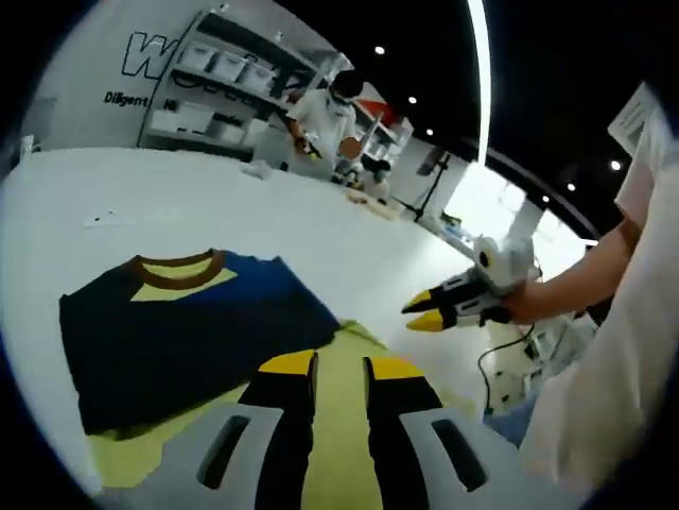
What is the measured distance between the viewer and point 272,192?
70.7cm

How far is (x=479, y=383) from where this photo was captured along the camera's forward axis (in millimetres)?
291

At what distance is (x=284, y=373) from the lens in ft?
0.26

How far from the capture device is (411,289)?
1.706ft

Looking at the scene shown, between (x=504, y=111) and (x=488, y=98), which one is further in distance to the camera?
(x=504, y=111)

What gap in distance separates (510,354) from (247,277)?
11.278 feet

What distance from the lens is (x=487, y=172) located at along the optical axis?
453.9 centimetres

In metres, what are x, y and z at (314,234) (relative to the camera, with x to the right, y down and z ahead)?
(-0.072, -0.050, 0.552)

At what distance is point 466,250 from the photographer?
9.561ft

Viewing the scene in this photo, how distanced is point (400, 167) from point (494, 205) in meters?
2.56

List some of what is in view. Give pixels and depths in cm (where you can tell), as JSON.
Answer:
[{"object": "yellow template mat", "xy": [122, 459]}, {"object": "folded dark navy T-shirt", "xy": [191, 329], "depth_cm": 17.3}]

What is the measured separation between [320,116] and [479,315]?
4.883 feet

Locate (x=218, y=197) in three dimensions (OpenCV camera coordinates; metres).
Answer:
(-0.309, -0.141, 0.479)

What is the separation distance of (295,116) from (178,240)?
134.4cm

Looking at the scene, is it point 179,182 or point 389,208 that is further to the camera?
point 389,208

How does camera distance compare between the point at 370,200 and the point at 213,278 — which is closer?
the point at 213,278

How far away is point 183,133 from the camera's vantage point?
4.330ft

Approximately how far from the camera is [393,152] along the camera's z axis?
448.2cm
